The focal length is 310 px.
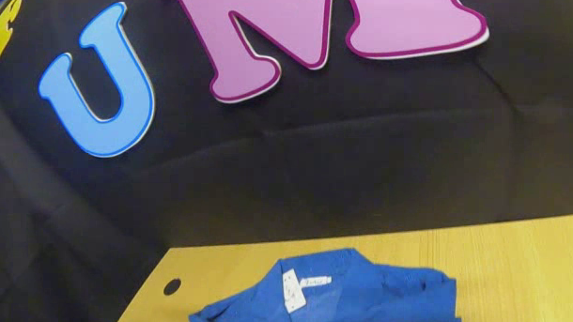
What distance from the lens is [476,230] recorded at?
40.6 centimetres

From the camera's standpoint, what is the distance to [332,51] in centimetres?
34.0

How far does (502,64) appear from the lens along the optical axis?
0.868ft

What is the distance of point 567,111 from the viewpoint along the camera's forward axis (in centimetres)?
25.1

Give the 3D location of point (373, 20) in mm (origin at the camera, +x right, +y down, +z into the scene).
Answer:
(84, -186, 297)

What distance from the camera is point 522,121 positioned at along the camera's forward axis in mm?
291

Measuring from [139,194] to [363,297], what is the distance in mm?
563

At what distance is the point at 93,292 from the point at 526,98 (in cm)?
118.5

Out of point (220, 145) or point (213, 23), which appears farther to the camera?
point (220, 145)

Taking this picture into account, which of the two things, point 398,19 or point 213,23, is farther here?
point 213,23

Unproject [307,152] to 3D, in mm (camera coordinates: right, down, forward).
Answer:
(31, -15, 448)

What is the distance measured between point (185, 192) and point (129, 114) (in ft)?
0.73

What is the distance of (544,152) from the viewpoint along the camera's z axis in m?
0.30

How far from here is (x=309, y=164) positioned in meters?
0.46

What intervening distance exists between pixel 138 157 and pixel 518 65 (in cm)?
65.2

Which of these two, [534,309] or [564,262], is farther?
[564,262]

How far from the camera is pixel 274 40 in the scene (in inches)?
13.91

